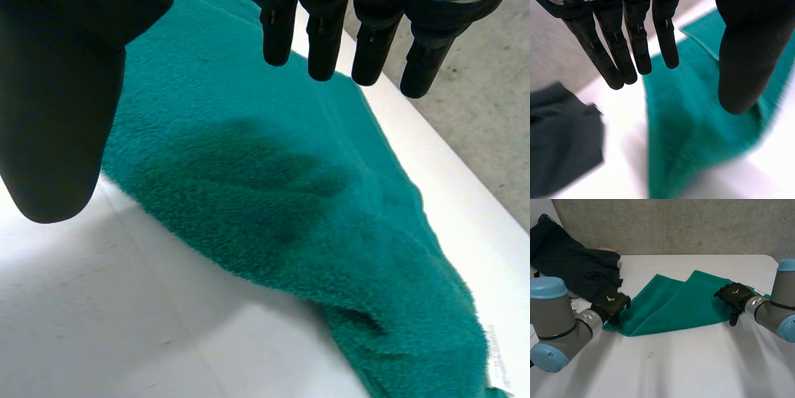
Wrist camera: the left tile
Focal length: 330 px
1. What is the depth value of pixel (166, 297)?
14.1 cm.
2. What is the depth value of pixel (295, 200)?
17.8 cm.
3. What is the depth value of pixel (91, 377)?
11.2 cm.
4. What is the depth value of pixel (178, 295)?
14.5 cm.
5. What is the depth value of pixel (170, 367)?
12.8 cm.
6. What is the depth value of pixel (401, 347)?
15.2 cm.
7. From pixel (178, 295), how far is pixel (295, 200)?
7.7 cm.
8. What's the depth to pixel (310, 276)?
15.2 cm.
